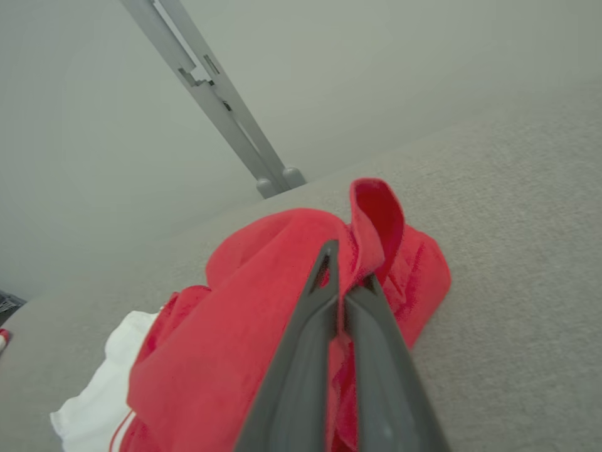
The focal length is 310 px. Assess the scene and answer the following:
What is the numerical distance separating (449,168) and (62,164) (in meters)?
0.795

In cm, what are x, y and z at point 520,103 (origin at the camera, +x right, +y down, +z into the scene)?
(24.4, -13.6, 31.9)

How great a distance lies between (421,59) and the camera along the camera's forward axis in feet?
1.739

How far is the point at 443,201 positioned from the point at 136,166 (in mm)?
670

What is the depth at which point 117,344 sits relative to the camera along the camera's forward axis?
30.4cm

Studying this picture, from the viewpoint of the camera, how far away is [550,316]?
16.9 cm

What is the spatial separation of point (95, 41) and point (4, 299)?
97.9 cm

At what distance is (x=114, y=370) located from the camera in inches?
11.81

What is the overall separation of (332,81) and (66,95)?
1.639 feet

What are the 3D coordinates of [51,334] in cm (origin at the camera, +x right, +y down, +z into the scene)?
(-32.5, 14.1, 42.2)

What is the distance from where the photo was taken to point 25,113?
2.074ft

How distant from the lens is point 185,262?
0.390 m

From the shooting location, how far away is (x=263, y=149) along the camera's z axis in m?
0.671

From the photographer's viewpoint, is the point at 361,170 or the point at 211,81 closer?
the point at 361,170

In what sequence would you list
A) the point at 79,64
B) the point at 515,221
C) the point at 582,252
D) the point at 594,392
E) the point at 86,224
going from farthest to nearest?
the point at 86,224 → the point at 79,64 → the point at 515,221 → the point at 582,252 → the point at 594,392

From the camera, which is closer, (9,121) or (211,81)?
(211,81)

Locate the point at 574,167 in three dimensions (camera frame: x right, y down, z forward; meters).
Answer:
(0.220, -0.047, 0.225)

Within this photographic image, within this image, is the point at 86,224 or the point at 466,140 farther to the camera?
the point at 86,224

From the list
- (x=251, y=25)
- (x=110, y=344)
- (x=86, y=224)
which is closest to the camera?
(x=110, y=344)

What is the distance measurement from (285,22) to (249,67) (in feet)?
0.319

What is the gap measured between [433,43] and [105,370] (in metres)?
0.648

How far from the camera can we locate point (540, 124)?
0.278 m

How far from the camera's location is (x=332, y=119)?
2.025 feet
